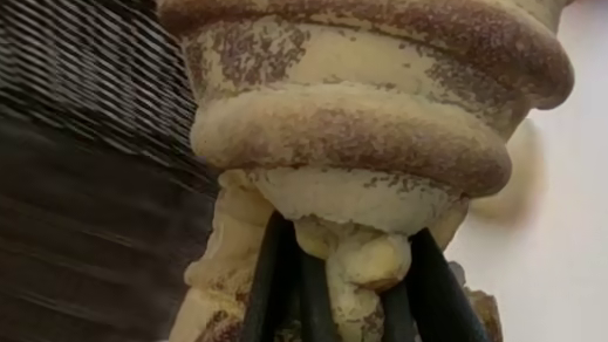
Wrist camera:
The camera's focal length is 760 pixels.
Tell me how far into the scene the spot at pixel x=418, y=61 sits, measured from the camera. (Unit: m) about 0.097 meters
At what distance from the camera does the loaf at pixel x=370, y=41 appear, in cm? about 9.6 centimeters
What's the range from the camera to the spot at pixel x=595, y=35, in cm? about 52.3 centimeters
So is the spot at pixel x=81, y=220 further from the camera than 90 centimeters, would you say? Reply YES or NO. NO
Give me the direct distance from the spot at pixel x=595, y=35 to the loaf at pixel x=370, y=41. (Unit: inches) about 18.6 inches
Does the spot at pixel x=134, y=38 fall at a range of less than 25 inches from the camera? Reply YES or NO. YES
